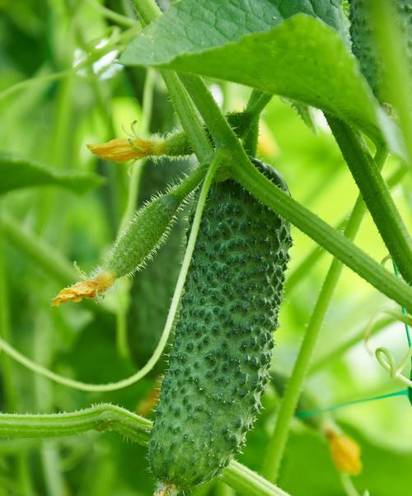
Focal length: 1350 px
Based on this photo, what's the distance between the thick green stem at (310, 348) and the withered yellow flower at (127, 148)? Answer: That's roughly 5.3 inches.
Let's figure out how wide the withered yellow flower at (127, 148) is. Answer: 0.3 inches wide.
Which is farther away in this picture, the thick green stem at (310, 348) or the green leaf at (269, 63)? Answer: That would be the thick green stem.
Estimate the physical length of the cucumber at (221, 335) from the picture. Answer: 4.4 inches.
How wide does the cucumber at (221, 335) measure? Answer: 1.3 inches wide.
